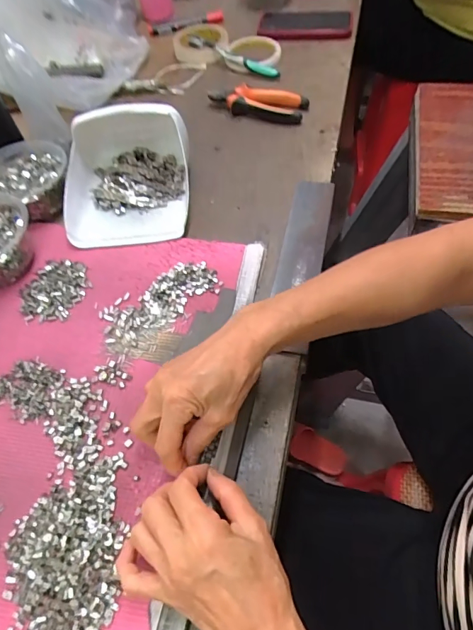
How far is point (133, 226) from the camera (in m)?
0.483
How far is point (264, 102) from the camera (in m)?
0.621
